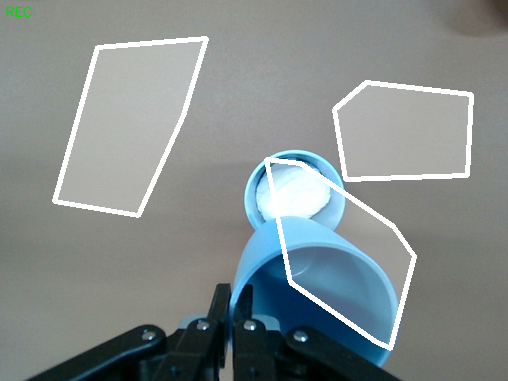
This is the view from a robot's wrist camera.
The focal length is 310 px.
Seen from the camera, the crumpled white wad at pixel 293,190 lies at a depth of eleven inches.
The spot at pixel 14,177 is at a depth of fourteen inches.
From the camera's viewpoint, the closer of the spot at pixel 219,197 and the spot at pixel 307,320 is the spot at pixel 307,320.
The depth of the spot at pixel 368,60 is thirteen inches.
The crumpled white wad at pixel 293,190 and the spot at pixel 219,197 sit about four inches from each other.
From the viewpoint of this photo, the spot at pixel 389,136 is thirteen inches away.
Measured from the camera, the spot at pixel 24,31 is fourteen inches away.
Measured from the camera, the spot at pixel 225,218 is fourteen inches away.
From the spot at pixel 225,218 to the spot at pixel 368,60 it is nine inches.
